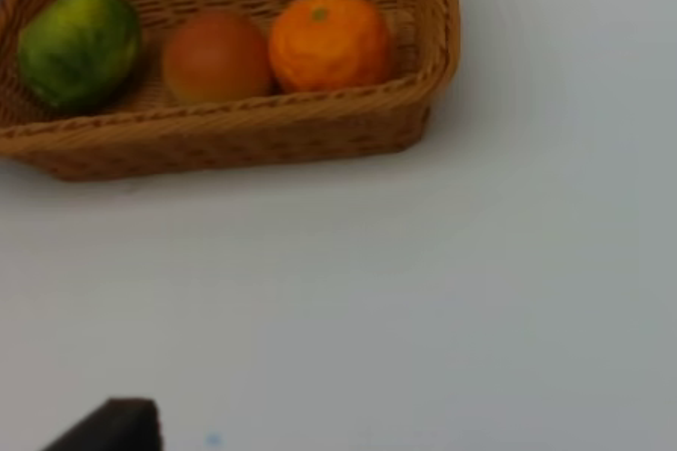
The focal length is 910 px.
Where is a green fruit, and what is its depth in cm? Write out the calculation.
Position in the image: (79, 47)
Edge pixels: (35, 94), (127, 2)
Span in the image = √((127 − 35)² + (94 − 2)²) = 130 px
True span ≈ 8.4 cm
Distance from the camera = focal length × true span ÷ span in the image = 910 × 8.4 ÷ 130 = 58.8 cm
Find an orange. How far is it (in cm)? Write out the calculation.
Position in the image: (329, 38)
Edge pixels: (270, 41), (391, 41)
Span in the image = 391 − 270 = 121 px
True span ≈ 7.4 cm
Distance from the camera = focal length × true span ÷ span in the image = 910 × 7.4 ÷ 121 = 55.7 cm
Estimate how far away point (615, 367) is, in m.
0.44
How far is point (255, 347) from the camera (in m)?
0.47
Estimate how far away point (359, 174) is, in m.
0.55
